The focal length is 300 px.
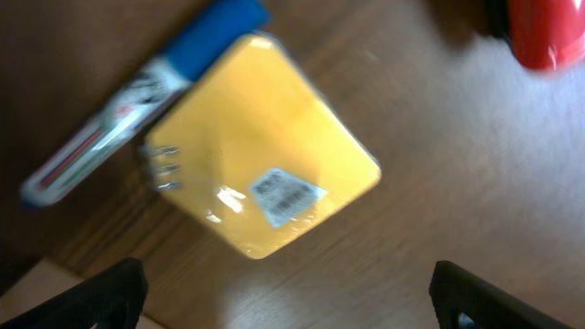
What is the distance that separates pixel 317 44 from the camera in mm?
119

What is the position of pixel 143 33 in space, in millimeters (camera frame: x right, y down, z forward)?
(-59, -52, 117)

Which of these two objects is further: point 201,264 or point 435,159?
point 201,264

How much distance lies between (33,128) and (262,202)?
0.111m

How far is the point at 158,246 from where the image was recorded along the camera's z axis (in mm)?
167

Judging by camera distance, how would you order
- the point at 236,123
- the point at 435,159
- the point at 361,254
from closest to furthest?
1. the point at 236,123
2. the point at 435,159
3. the point at 361,254

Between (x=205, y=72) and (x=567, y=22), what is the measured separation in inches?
4.56

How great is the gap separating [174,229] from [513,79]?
0.176 m

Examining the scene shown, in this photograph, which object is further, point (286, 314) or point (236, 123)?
point (286, 314)

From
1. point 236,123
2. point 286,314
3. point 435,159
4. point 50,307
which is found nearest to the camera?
point 50,307

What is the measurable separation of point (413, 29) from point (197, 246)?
5.88 inches

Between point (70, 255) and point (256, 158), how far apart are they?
13.4 cm

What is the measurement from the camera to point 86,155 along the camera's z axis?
0.413 ft

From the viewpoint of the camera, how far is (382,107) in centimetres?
13.1

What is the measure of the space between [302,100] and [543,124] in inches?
4.36

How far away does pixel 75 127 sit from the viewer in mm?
135

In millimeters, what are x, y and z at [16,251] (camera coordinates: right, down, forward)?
(-158, 50, 168)

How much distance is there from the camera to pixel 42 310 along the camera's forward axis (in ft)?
0.200

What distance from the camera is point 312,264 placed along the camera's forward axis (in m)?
0.172

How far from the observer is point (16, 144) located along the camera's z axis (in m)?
0.139

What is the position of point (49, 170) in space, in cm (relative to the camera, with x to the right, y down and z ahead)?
(-10.7, 0.3, 12.9)

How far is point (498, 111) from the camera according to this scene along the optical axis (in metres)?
0.131

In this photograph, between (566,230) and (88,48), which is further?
(566,230)
